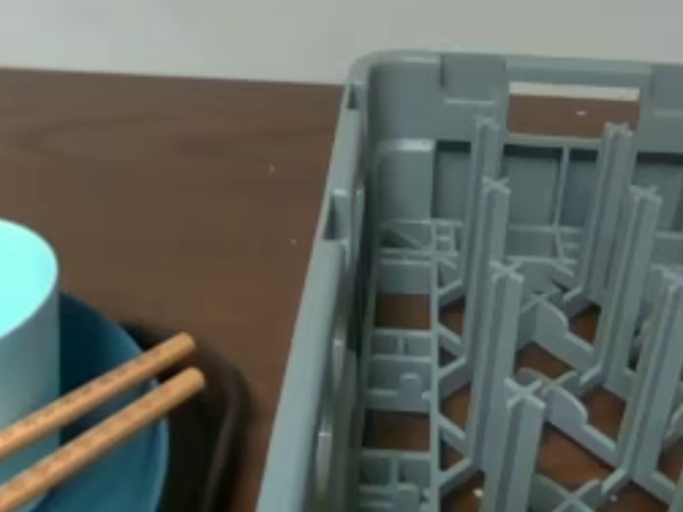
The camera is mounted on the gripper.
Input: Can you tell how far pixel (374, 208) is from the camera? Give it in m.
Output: 0.406
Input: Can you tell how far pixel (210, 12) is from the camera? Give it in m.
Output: 0.583
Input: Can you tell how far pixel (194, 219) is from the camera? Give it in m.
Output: 0.457
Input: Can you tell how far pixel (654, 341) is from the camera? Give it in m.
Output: 0.281
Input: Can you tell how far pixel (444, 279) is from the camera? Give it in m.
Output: 0.401
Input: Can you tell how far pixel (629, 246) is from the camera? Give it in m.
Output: 0.325
